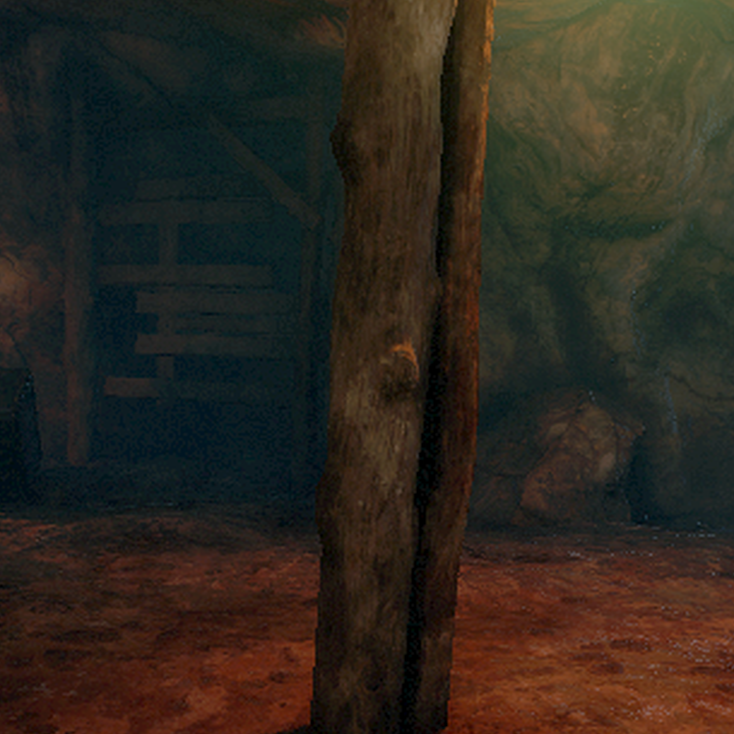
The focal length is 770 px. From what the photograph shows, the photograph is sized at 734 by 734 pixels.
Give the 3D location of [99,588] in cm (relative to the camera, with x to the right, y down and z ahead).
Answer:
(-161, 134, 444)

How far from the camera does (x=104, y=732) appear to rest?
267 cm

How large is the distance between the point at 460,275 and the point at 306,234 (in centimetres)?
598

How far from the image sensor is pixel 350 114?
8.58 feet

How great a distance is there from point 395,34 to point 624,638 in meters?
3.07

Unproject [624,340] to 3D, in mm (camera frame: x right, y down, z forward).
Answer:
(3043, -238, 9329)

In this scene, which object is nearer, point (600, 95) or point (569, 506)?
point (569, 506)

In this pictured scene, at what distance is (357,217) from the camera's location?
8.65ft

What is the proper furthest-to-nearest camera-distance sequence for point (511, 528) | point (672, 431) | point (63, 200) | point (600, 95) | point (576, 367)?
point (63, 200) → point (576, 367) → point (672, 431) → point (600, 95) → point (511, 528)

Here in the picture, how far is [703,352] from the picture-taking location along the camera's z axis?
32.9ft

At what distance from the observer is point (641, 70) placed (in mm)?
8032

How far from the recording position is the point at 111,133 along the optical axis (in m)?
10.3

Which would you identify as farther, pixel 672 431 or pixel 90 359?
pixel 90 359

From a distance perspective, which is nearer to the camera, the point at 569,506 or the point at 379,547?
the point at 379,547

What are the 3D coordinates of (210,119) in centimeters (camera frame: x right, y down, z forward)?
(-169, -257, 886)

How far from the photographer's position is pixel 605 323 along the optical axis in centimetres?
942

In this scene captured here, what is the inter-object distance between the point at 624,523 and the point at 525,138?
13.8 ft

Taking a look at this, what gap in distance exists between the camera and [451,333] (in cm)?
275

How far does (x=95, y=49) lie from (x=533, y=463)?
6891 mm

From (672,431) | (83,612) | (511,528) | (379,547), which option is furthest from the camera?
(672,431)

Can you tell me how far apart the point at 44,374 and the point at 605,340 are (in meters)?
7.32

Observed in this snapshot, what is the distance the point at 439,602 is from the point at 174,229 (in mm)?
7563

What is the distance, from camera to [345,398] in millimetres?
2586
